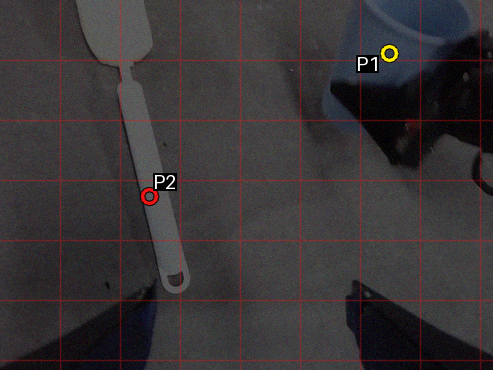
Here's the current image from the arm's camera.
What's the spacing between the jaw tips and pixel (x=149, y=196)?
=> 17.1 centimetres
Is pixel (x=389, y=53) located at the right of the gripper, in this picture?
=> Yes
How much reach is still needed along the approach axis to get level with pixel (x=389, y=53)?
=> 17.7 centimetres
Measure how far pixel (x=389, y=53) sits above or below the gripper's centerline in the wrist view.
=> 7.7 centimetres up
